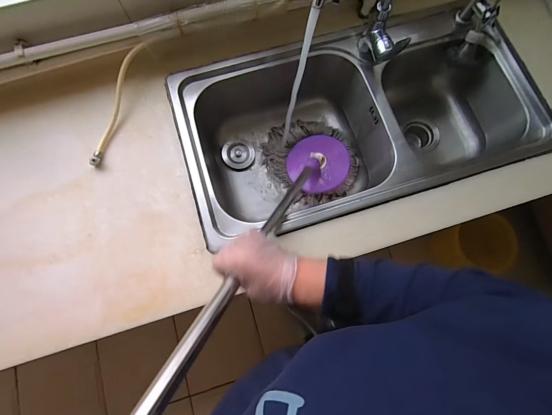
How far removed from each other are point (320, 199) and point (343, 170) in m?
0.093

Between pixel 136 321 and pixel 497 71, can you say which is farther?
pixel 497 71

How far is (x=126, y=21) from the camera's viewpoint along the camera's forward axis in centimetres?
56.4

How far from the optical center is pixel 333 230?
570 millimetres

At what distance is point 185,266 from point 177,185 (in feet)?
0.526

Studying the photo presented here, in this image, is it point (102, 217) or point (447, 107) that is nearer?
point (102, 217)

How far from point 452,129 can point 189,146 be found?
2.226ft

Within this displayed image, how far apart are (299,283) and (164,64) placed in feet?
1.728

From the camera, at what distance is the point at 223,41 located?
2.008 ft

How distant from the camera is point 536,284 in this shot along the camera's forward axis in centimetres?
128.8

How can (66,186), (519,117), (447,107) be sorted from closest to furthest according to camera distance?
(66,186), (519,117), (447,107)

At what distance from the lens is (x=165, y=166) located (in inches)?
23.74

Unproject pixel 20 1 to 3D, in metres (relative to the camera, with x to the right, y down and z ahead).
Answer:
(-0.425, -0.343, 0.489)

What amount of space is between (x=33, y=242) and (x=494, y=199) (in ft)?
2.955

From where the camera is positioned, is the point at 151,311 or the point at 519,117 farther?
the point at 519,117

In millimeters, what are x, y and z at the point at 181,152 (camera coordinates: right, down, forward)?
(-192, -112, 603)

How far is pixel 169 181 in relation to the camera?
0.594 m

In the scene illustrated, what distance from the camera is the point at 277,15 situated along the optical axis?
59.4cm

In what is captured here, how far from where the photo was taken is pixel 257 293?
0.406m

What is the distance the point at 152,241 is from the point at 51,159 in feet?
0.913

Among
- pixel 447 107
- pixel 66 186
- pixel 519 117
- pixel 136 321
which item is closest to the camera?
pixel 136 321

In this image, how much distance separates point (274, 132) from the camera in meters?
0.820

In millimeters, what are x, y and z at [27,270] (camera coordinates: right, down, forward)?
(-462, 117, 554)
